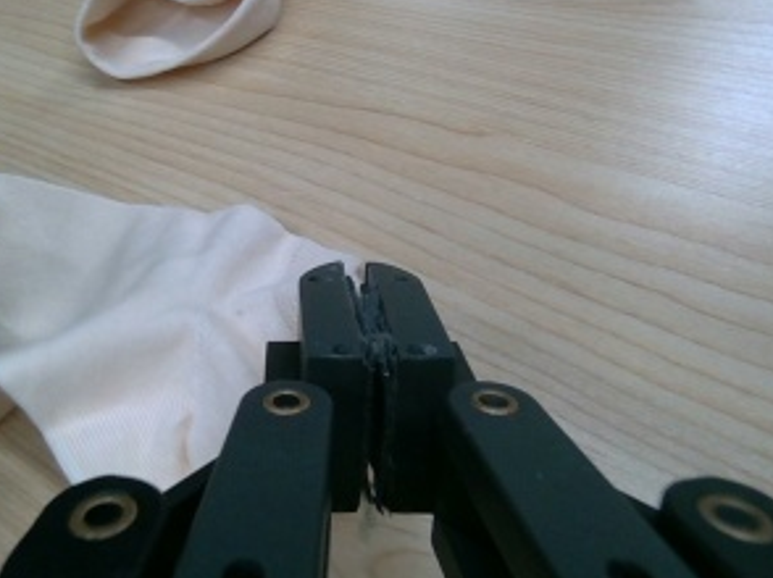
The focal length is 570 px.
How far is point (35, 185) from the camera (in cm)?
18.6
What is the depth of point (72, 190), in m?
0.19
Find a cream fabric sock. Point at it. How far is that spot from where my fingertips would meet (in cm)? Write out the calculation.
Where the fingertips would meet: pixel (354, 313), depth ≈ 11.2 cm
Cream fabric sock: pixel (169, 17), depth ≈ 23.7 cm
Forward = object depth - fingertip depth = 23.7 - 11.2 = 12.5 cm
Right of the fingertips ≈ -6.7 cm
Down from the fingertips ≈ -11.6 cm
Straight-line distance = √(forward² + right² + down²) = √(12.5² + (-6.7)² + (-11.6)²) = 18.3 cm
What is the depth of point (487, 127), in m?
0.19
